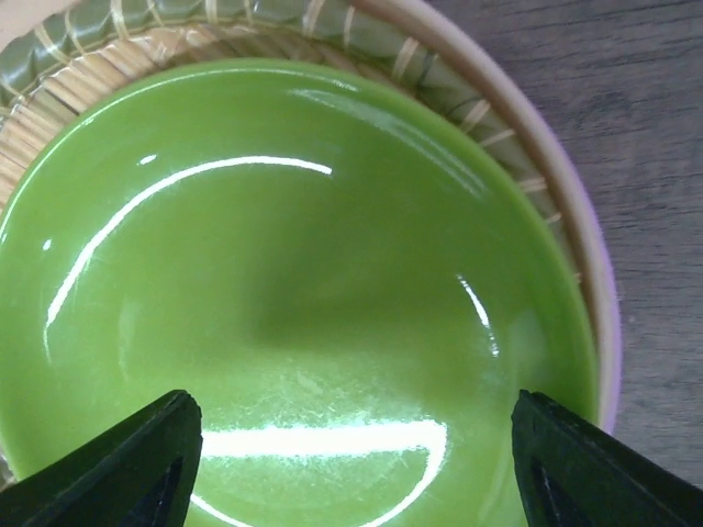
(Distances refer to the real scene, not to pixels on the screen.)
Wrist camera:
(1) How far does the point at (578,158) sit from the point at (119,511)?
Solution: 5.1 inches
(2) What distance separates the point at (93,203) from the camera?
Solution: 4.3 inches
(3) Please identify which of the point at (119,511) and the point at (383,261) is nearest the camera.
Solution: the point at (119,511)
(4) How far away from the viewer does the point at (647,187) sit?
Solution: 4.5 inches
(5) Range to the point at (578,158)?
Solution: 4.6 inches
